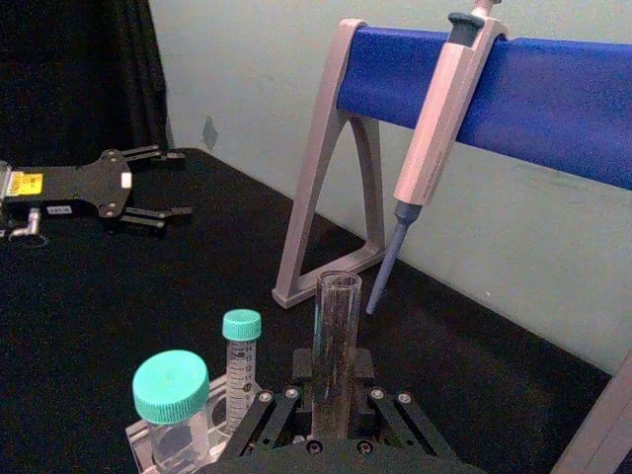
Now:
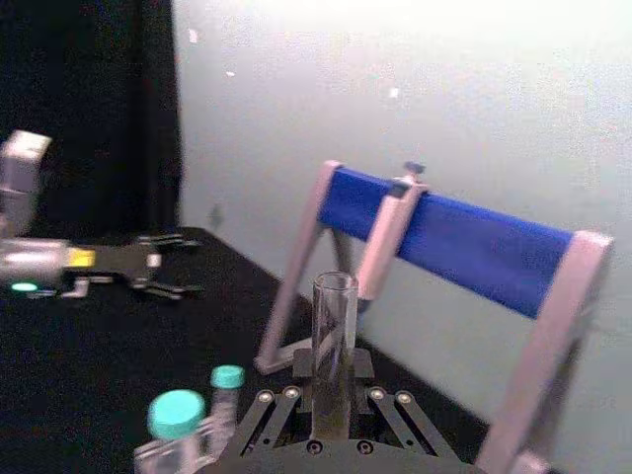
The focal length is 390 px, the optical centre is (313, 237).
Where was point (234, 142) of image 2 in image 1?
[218, 35]
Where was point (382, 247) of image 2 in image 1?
[439, 125]
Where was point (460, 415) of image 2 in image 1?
[524, 336]
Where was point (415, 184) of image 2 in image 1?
[489, 18]
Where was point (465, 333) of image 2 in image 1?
[531, 239]
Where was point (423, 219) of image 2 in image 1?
[498, 79]
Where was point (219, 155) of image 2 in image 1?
[202, 55]
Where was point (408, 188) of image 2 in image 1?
[479, 25]
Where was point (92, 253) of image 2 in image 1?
[41, 176]
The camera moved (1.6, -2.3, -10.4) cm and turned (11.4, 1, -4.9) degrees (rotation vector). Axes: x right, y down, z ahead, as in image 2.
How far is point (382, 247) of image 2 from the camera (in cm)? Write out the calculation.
Match in image 1: (439, 125)
Lens distortion: small
Without the rotation = (439, 125) rotated by (-11.4, -1, 4.9) degrees = (433, 216)
Shift in x = 433 - 382 = 51 px
Pixels from centre = 433 - 313 = 120 px
Depth = (focal length · move right - pixels from centre · move ahead) / shift = (390 · 1.6 - 120 · (-10.4)) / 51 = (624 - (-1248)) / 51 = 1872 / 51 = 36.7 cm
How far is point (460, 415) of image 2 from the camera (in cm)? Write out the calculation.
Match in image 1: (524, 336)
Lens distortion: small
Without the rotation = (524, 336) rotated by (-11.4, -1, 4.9) degrees = (518, 442)
Shift in x = 518 - 460 = 58 px
Pixels from centre = 518 - 313 = 205 px
Depth = (focal length · move right - pixels from centre · move ahead) / shift = (390 · 1.6 - 205 · (-10.4)) / 58 = (624 - (-2132)) / 58 = 2756 / 58 = 47.5 cm
